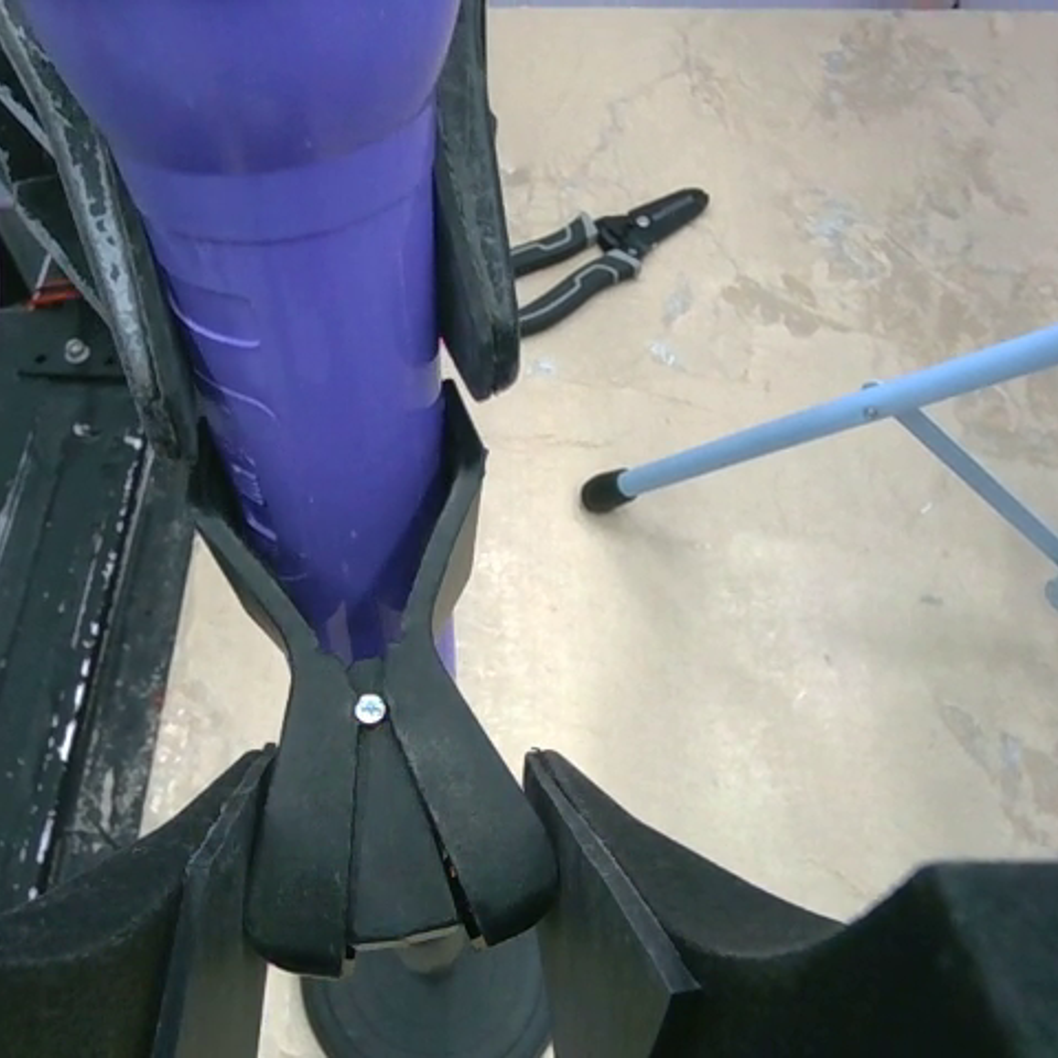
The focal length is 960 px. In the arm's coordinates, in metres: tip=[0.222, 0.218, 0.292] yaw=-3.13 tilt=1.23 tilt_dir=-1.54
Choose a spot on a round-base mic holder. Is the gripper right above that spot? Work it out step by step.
Round-base mic holder: at (444, 1001)
Spot straight below the gripper: (403, 776)
Gap right in the image ≈ 0.005 m
Gap up in the image ≈ -0.018 m
Image right, in the arm's axes = (cos(yaw), sin(yaw)) = (cos(-3.13), sin(-3.13)) = (-1.000, -0.012)
Image up, in the arm's axes = (-sin(yaw), cos(yaw)) = (0.012, -1.000)
Move = gap right × image right + gap up × image up = 0.005 × (-1.000, -0.012) + (-0.018) × (0.012, -1.000) = (-0.005, 0.018) m
New position = tip + move = (0.222, 0.218) + (-0.005, 0.018) = (0.217, 0.236) m
Length of the move = √((-0.005)² + 0.018²) = 0.019 m
Lined up (within 0.02 m)? 0.019 < 0.02, so yes
